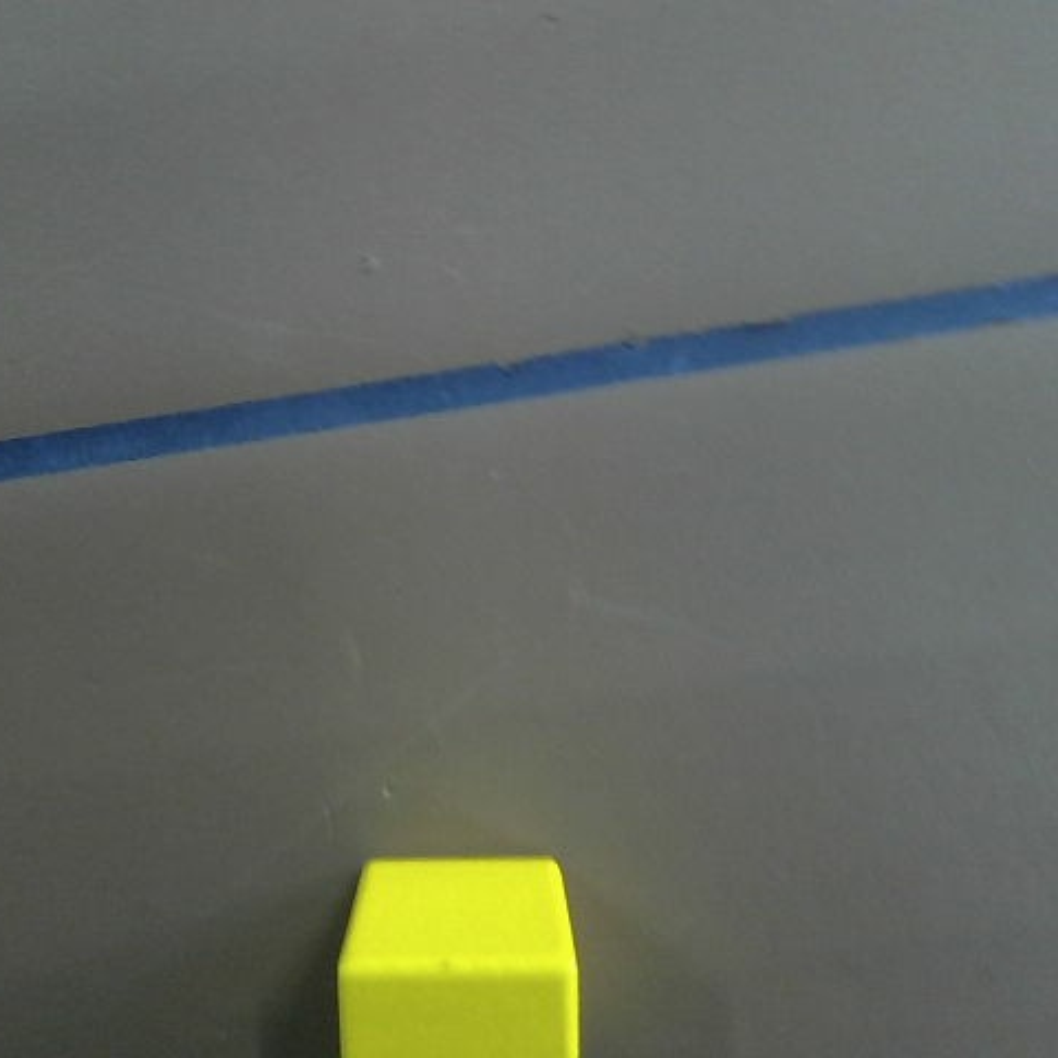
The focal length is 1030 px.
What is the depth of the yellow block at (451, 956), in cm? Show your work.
Actual size ≈ 5.0 cm
Endpoints: (340, 956), (576, 956)
Size in pixels = 576 − 340 = 236 px
Depth = focal length × actual size / size in pixels = 1030 × 5.0 / 236 = 21.8 cm
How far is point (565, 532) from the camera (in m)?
0.255
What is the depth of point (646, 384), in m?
0.252
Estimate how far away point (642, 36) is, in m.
0.244
